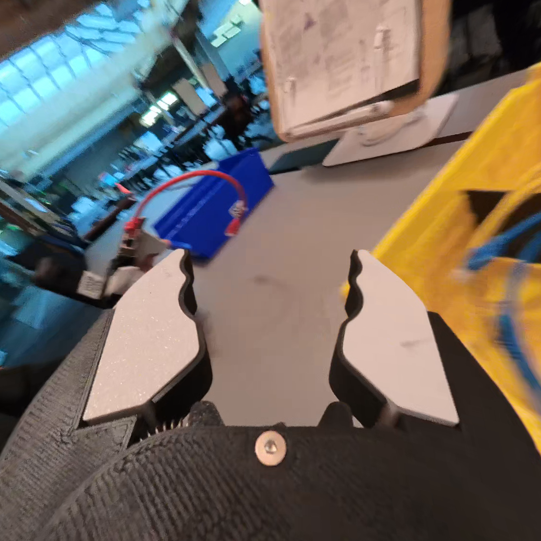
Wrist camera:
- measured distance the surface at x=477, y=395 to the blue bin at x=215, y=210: 0.57 metres
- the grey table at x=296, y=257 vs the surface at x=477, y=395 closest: The surface at x=477, y=395
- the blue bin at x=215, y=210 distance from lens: 0.58 metres
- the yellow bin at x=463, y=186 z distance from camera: 0.21 metres
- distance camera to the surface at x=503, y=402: 0.06 metres
